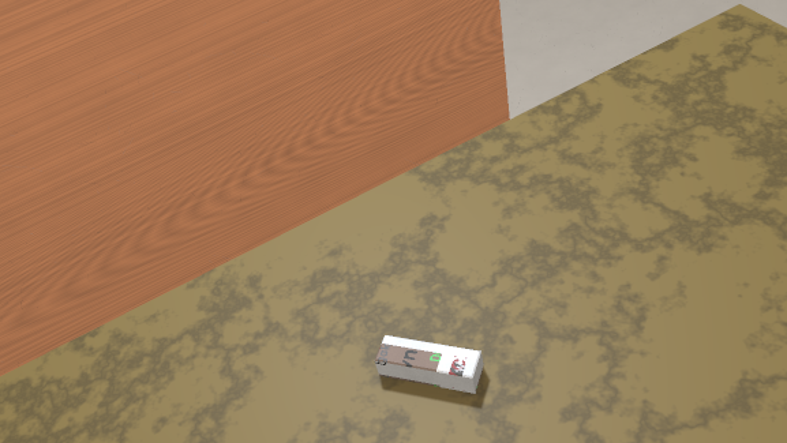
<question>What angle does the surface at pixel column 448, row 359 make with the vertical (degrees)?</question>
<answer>90</answer>
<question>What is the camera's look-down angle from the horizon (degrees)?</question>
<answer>44</answer>
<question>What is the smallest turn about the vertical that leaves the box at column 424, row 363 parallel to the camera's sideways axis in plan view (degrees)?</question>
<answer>19</answer>
